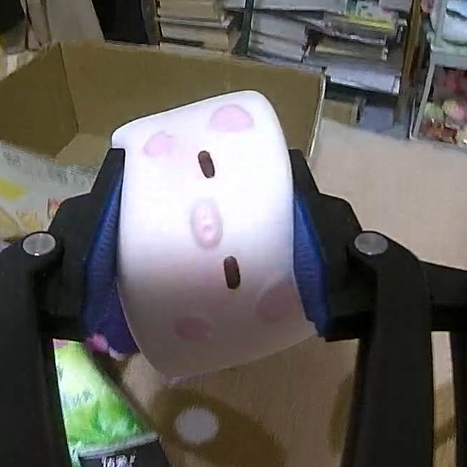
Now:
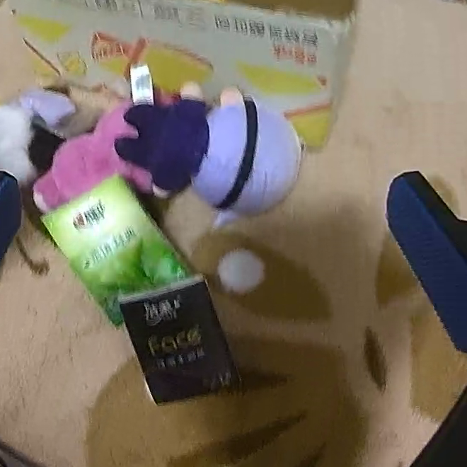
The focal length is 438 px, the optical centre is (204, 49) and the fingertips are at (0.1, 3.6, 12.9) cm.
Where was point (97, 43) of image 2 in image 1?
[52, 207]
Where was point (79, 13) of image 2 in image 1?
[33, 180]
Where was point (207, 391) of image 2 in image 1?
out of view
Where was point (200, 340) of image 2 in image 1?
out of view
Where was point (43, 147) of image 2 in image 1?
[1, 303]
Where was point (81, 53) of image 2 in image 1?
[38, 213]
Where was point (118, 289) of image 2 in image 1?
[77, 441]
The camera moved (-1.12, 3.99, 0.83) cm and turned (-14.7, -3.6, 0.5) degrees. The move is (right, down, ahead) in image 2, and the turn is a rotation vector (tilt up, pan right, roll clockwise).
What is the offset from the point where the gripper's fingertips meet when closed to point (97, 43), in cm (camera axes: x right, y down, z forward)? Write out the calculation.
In image 1: (52, 207)
Lens distortion: too large to triangulate
Estimated depth ≈ 29.3 cm
Right of the camera = (x − centre x) × depth ÷ focal length = (97 − 204) × 29.3 ÷ 438 = -7.2 cm
Down from the camera = (y − centre y) × depth ÷ focal length = (43 − 49) × 29.3 ÷ 438 = -0.4 cm
Offset = (right, down, depth) − fingertips = (-7.2, -0.4, 29.3) − (0.1, 3.6, 12.9) = (-7.3, -4.0, 16.4) cm
Between the fingers? no
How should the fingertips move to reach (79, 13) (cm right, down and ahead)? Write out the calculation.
In image 1: (33, 180)
Lens distortion: too large to triangulate
Estimated depth ≈ 27.8 cm
Right of the camera ≈ -8.1 cm
Down from the camera ≈ -2.4 cm
Offset = (right, down, depth) − fingertips = (-8.1, -2.4, 27.8) − (0.1, 3.6, 12.9) = (-8.2, -6.0, 14.9) cm
Between the fingers? no
